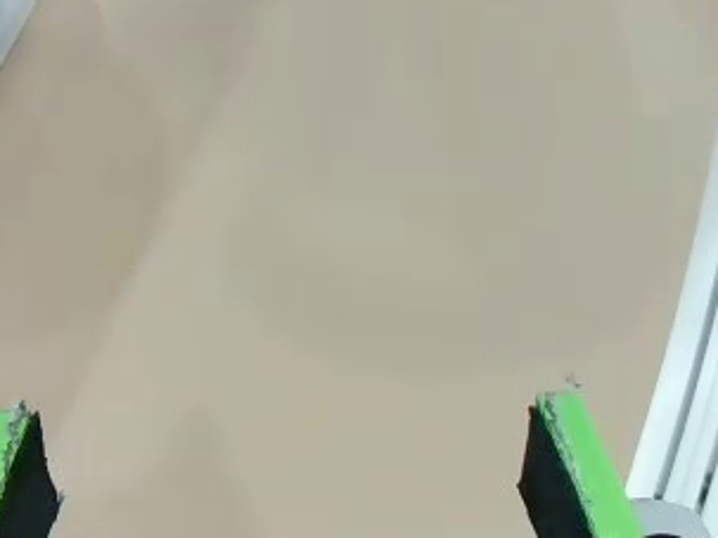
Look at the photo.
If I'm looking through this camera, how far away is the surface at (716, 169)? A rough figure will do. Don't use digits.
fifty-seven centimetres

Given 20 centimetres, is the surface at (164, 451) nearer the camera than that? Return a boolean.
false

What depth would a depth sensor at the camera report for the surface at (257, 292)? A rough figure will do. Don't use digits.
thirty-seven centimetres

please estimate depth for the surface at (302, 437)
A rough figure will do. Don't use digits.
thirty-five centimetres

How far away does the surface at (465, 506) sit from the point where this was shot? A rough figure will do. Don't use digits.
thirty-five centimetres

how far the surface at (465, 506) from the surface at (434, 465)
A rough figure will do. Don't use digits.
two centimetres

